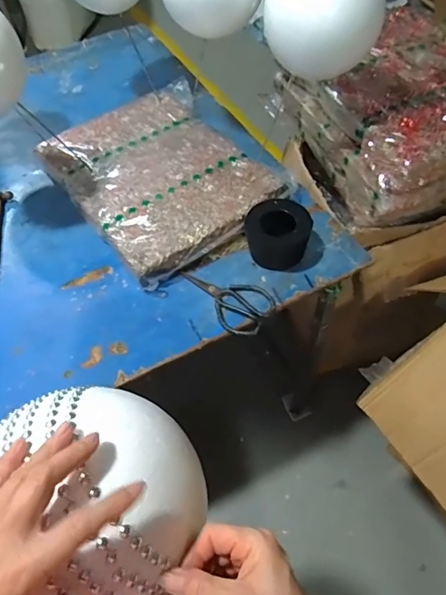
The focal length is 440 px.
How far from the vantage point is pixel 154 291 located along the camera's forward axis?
807 mm

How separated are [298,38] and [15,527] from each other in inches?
31.12

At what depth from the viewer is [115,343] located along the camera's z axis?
2.455ft

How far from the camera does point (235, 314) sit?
0.770 m

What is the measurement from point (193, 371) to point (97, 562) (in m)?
1.162

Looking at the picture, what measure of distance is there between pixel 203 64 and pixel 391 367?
2169mm

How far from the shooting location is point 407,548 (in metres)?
1.186

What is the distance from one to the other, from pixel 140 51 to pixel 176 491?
1.371 meters

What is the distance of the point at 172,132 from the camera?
1025 millimetres

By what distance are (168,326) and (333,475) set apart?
0.832 m

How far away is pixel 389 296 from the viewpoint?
1043mm

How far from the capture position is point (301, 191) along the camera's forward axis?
95.3 cm

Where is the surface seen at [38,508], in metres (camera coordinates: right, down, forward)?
(-0.106, 0.121, 0.252)

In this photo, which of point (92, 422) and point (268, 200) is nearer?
point (92, 422)

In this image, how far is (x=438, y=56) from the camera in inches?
39.15

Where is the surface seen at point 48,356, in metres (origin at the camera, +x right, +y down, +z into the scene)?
(-0.295, 0.099, 0.745)

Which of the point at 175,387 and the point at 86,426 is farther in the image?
the point at 175,387

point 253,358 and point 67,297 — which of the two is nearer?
point 67,297

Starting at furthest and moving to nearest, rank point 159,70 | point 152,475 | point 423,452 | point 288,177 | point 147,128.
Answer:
point 159,70
point 147,128
point 288,177
point 423,452
point 152,475

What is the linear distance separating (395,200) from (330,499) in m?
0.893

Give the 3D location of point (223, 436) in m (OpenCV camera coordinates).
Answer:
(0.001, 0.440, 1.399)

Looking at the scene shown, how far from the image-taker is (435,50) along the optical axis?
3.328 ft

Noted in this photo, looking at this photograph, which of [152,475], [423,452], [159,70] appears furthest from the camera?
[159,70]
